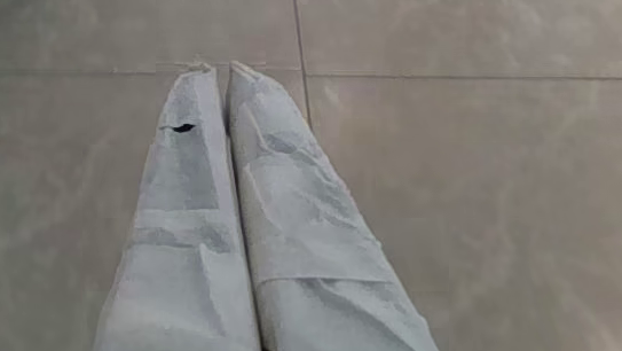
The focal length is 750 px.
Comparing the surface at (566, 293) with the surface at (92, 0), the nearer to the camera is the surface at (566, 293).
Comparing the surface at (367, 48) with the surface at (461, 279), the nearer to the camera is the surface at (461, 279).
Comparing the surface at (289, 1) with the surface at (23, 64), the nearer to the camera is the surface at (23, 64).
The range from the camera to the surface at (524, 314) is 35.3 in.
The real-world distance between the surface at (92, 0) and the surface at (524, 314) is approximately 29.8 in.
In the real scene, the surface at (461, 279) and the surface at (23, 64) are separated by 26.0 in, point to point.
